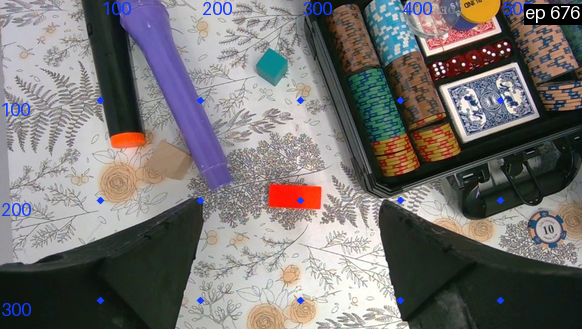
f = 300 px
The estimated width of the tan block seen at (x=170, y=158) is 4 centimetres.
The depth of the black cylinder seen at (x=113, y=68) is 31 centimetres.
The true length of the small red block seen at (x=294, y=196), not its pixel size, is 6 centimetres.
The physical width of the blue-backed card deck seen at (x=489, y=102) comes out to 6 centimetres.
